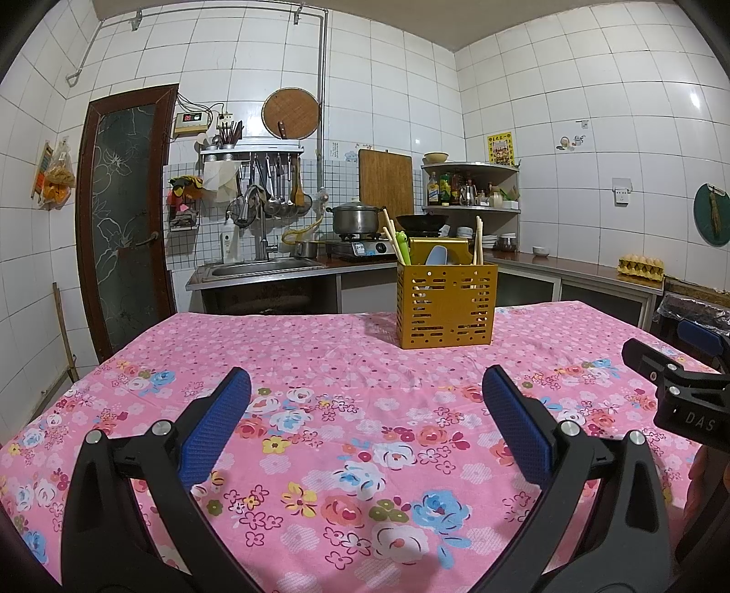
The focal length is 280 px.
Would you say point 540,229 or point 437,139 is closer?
point 540,229

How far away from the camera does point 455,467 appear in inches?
7.50

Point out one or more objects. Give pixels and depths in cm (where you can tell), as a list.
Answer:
- pink floral tablecloth [320,347]: 42.1 cm
- pale blue spoon [437,256]: 45.3 cm
- sink counter [265,269]
- green utensil [402,244]: 45.5 cm
- pot [356,219]: 140.5 cm
- dark door [123,219]

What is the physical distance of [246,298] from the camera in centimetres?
108.2

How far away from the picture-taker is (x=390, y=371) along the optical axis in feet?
1.170

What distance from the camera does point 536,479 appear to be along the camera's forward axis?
0.053 metres

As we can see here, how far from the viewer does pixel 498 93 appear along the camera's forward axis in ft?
5.617

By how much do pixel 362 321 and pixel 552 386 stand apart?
1.187 feet

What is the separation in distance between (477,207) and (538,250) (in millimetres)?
525

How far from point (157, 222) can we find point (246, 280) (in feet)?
2.698

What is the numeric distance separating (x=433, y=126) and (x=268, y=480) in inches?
95.32

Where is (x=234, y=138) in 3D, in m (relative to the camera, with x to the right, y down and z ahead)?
(-0.728, -0.850, 1.292)

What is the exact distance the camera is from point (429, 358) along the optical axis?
15.34 inches

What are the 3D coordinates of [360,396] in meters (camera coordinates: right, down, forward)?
(-0.005, 0.120, 0.304)

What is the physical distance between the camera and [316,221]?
1663 millimetres

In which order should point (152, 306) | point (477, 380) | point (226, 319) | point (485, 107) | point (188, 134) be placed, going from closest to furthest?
1. point (477, 380)
2. point (226, 319)
3. point (188, 134)
4. point (152, 306)
5. point (485, 107)

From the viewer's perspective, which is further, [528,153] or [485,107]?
[485,107]

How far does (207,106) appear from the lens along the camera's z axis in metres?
1.191
